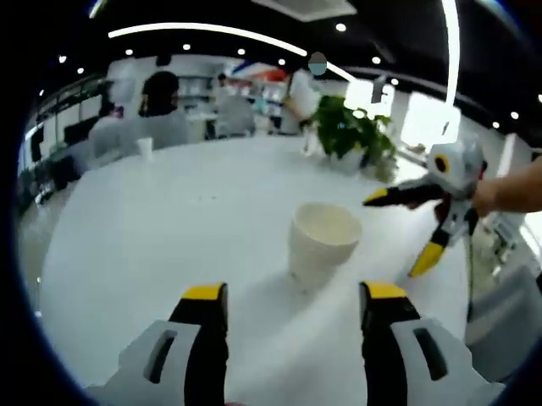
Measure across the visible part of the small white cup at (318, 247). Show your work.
True size ≈ 6.4 cm
Edges: (289, 236), (348, 259)
Apparent size = √((348 - 289)² + (259 - 236)²) = 63 px
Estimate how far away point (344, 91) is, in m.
4.942
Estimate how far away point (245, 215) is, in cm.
35.8
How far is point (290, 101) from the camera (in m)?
1.286
